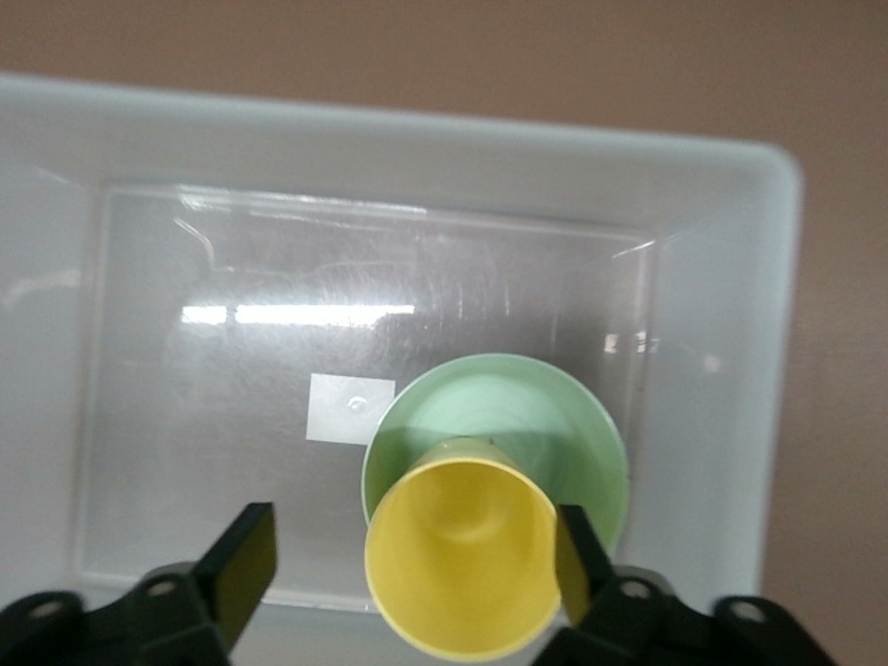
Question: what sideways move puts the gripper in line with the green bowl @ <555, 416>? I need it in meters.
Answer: 0.067 meters right to line up with the green bowl @ <555, 416>.

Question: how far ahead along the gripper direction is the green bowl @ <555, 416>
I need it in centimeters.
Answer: Around 12.1 centimeters forward.

